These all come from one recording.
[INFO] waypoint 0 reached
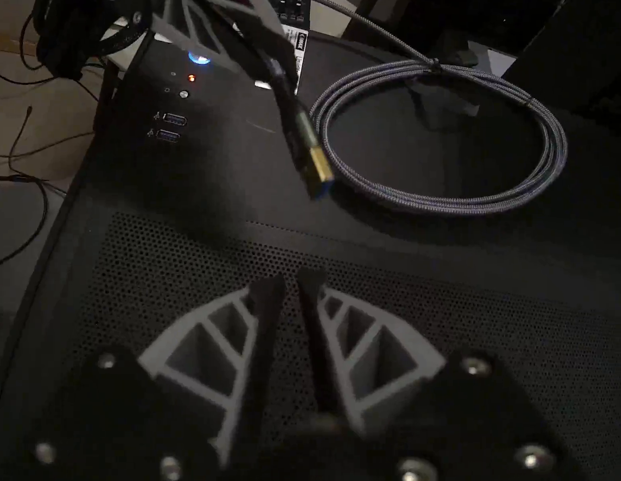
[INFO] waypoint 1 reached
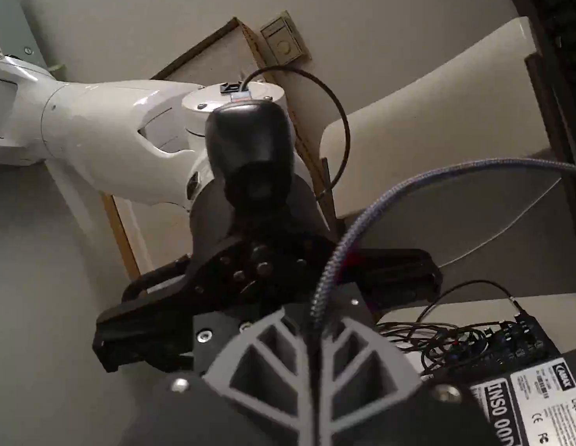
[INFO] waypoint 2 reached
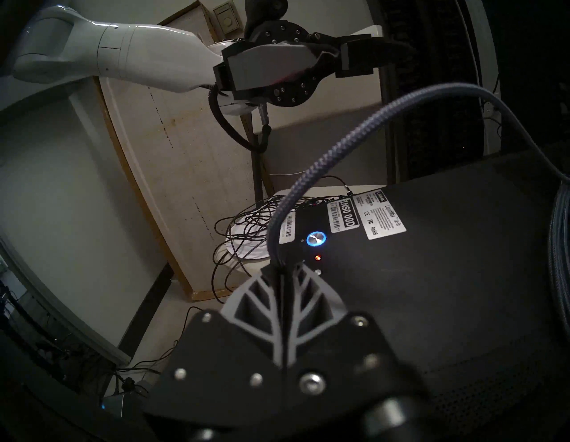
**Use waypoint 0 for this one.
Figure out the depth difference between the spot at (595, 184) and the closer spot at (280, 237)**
about 8.5 cm

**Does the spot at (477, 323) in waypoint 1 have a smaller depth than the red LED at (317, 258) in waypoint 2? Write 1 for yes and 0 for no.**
0

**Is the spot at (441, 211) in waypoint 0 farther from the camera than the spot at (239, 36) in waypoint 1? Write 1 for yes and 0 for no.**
0

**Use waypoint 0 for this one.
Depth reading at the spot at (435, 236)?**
about 25.0 cm

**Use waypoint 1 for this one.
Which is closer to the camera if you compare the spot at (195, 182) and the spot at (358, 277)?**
the spot at (358, 277)

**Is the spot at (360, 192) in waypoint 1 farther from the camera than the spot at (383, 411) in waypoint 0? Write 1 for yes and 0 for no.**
1

